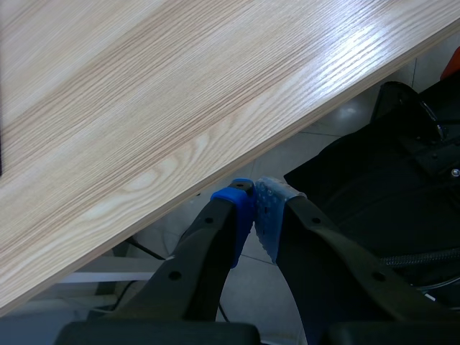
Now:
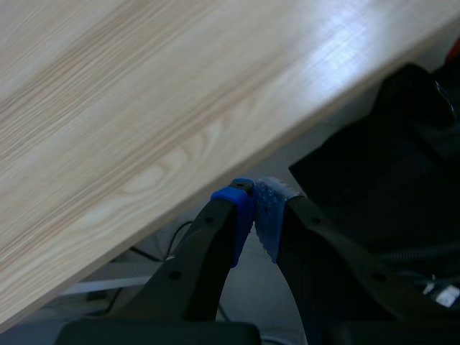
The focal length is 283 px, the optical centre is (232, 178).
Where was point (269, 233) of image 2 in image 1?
on the gripper
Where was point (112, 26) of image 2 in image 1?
[124, 46]
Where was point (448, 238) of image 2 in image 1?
[428, 249]
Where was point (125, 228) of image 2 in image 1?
[123, 221]
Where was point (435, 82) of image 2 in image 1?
[423, 102]
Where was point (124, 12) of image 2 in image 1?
[135, 34]
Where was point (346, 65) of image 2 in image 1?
[315, 89]
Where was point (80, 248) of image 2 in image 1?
[85, 236]
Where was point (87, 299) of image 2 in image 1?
[96, 293]
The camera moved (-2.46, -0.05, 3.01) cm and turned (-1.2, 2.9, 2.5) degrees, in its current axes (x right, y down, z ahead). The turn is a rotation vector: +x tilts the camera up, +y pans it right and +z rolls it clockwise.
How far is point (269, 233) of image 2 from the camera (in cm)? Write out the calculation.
Same point in image 1: it moves with the camera, so can't triangulate
Estimated depth ~ 11.1 cm
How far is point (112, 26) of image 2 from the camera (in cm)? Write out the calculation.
Same point in image 1: (124, 46)
Lens distortion: small
Corrected for the turn = (124, 46) rotated by (1.2, -2.9, -2.5) degrees = (100, 41)
Shift in y = 41 - 26 = 15 px
Pixels from centre = 41 - 178 = -137 px
Depth = (focal length * move down - pixels from centre * move ahead) / shift = (283 * (-0.05) - (-137) * 3.01) / 15 = (-14.15 - (-412.37)) / 15 = 398.22 / 15 = 26.5 cm
